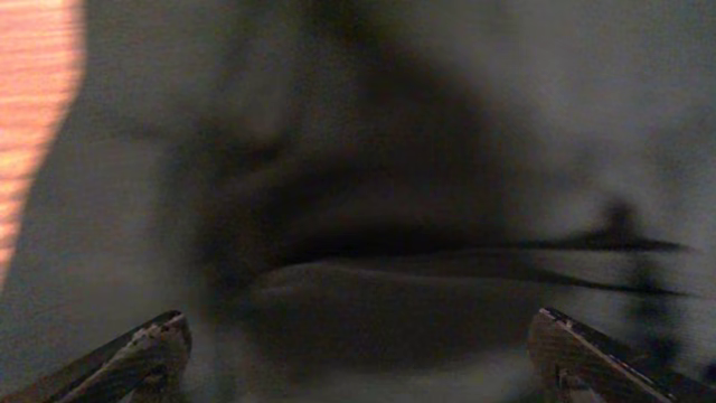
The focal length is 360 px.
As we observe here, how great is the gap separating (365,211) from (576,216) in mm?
86

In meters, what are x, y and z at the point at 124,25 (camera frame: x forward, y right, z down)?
(0.163, -0.107, -0.080)

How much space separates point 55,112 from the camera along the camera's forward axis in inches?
6.24

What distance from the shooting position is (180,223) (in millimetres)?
152

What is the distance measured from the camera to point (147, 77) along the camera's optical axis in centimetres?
16.0

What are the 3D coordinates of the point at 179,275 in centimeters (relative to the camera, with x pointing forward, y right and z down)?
(15.0, -7.5, 3.1)

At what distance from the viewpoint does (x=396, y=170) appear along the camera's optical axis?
0.494ft

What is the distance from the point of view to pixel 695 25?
0.153m

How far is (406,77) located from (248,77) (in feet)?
0.223

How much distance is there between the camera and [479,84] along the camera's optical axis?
0.153 metres

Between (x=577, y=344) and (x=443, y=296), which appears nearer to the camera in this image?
(x=577, y=344)

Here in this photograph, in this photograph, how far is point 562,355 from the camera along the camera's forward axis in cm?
8.2

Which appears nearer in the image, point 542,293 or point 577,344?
point 577,344

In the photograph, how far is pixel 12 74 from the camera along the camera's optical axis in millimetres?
160

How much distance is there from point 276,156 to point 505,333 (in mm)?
117

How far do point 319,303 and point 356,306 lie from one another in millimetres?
15

